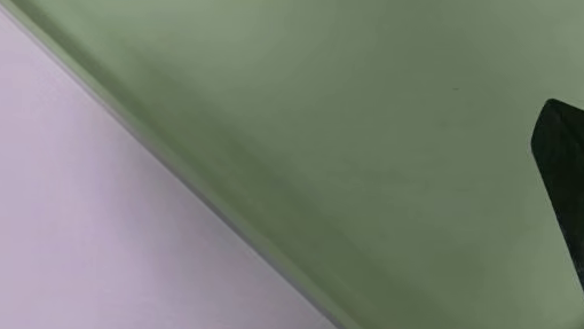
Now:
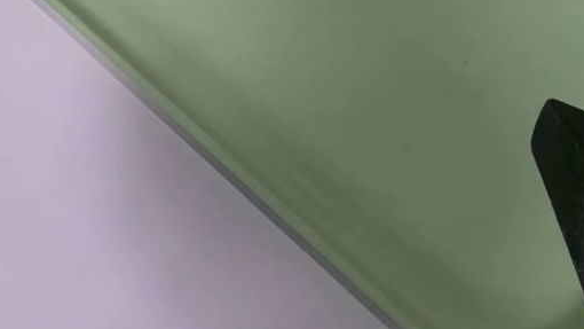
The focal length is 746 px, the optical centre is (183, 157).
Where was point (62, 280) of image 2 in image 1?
[44, 311]
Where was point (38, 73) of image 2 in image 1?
[18, 97]
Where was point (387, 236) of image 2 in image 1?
[375, 270]
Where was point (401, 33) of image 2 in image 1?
[390, 57]
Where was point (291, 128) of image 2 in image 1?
[277, 157]
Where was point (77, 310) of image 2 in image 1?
out of view
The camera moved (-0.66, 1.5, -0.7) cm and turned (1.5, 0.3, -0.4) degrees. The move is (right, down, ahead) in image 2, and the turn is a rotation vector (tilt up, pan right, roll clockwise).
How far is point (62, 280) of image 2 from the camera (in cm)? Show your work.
Same point in image 1: (44, 311)
Lens distortion: small
With the camera's turn undone = (44, 311) rotated by (-1.5, -0.3, 0.4) degrees = (38, 331)
Parallax in y = 331 − 280 = 51 px
Pixels from centre = 331 − 157 = 174 px
Depth = (focal length × move down − pixels from centre × move ahead) / parallax = (746 × 1.5 − 174 × (-0.7)) / 51 = (1119 − (-121.8)) / 51 = 1240.8 / 51 = 24.3 cm
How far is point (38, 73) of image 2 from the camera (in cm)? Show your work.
Same point in image 1: (18, 97)
Lens distortion: small
With the camera's turn undone = (18, 97) rotated by (-1.5, -0.3, 0.4) degrees = (15, 115)
Parallax in y = 115 − 73 = 42 px
Pixels from centre = 115 − 157 = -42 px
Depth = (focal length × move down − pixels from centre × move ahead) / parallax = (746 × 1.5 − (-42) × (-0.7)) / 42 = (1119 − 29.4) / 42 = 1089.6 / 42 = 25.9 cm
